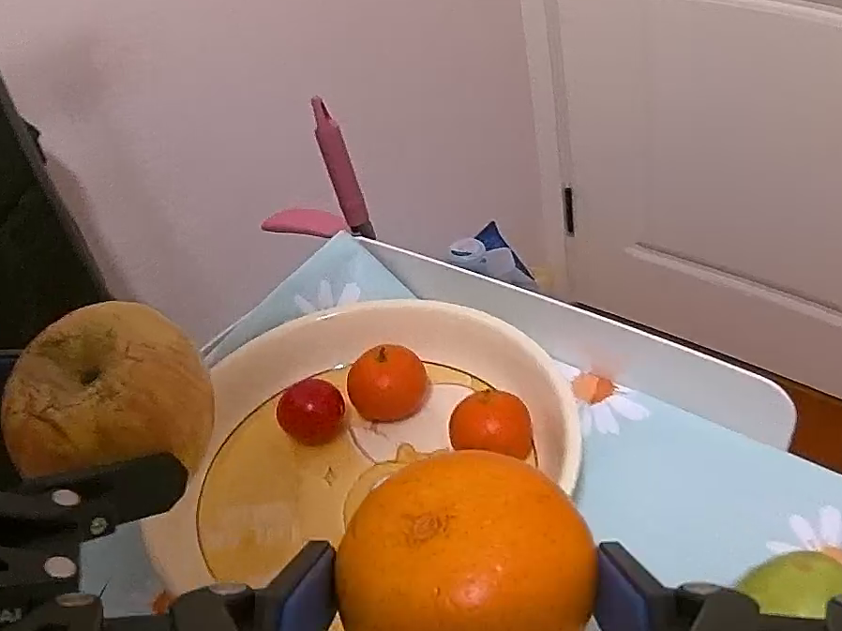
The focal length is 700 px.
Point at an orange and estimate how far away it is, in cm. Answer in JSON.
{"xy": [469, 560], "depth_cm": 12.0}
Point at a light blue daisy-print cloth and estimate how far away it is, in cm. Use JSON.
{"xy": [687, 492], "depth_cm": 29.6}
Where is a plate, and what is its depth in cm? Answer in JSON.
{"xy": [261, 496], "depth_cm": 32.3}
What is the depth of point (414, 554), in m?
0.12
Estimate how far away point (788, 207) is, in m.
1.09
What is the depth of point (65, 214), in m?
0.50
